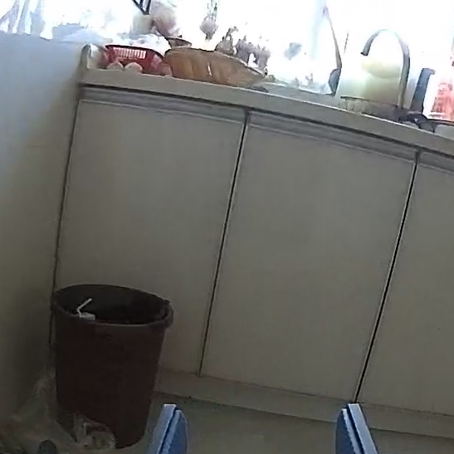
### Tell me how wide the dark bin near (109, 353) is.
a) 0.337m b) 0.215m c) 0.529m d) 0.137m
b) 0.215m

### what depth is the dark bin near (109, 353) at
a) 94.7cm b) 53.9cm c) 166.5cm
a) 94.7cm

